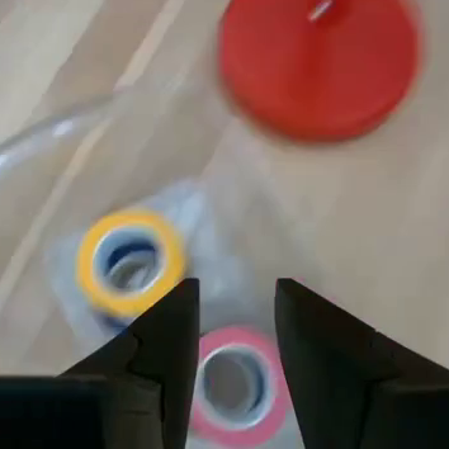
(1) Find: distance between gripper tips and the yellow roll located at column 122, row 303. No need to be exact.
Solution: roughly 136 millimetres
(2) Based on this wrist cam shot, is the pink tape roll located at column 237, row 341 left of where the TCP is now? Answer yes or no.
Solution: No
(3) Depth reading at the pink tape roll located at column 237, row 341? No need to be exact.
Solution: Somewhere near 231 millimetres.
